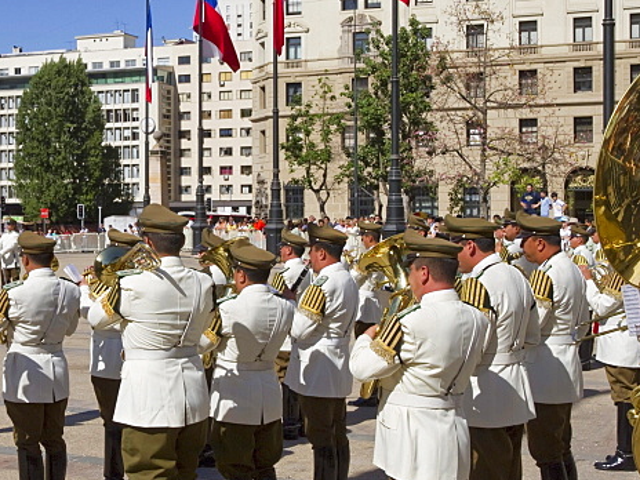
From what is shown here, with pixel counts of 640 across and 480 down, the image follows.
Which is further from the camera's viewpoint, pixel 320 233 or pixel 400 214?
pixel 400 214

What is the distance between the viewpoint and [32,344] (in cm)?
818

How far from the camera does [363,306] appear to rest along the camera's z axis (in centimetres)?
1213

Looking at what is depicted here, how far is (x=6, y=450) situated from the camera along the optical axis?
10037 mm

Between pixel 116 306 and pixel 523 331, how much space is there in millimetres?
2661

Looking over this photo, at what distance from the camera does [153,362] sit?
6.57 meters

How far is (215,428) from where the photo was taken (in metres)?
7.30

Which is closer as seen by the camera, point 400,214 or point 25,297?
point 25,297

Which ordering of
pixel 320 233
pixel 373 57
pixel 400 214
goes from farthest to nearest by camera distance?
1. pixel 373 57
2. pixel 400 214
3. pixel 320 233

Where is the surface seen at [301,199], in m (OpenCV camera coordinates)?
(-1.11, -2.38, 62.45)

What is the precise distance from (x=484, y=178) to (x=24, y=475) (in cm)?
4308

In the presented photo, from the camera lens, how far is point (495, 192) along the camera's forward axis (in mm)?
55851

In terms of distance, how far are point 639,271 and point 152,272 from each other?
3264 mm

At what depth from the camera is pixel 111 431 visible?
8833 mm

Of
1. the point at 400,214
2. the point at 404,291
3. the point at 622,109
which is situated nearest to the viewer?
the point at 622,109

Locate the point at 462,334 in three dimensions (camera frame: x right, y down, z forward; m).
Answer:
(0.75, 0.50, 5.75)

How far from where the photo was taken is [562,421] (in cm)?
761

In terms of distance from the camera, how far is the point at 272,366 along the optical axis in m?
7.52

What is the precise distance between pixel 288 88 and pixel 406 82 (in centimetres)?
1369

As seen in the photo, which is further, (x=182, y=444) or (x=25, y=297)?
(x=25, y=297)

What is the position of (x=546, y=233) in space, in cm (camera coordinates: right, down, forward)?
(174, -5, 841)

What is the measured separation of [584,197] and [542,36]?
8412 mm

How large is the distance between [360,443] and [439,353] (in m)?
5.20
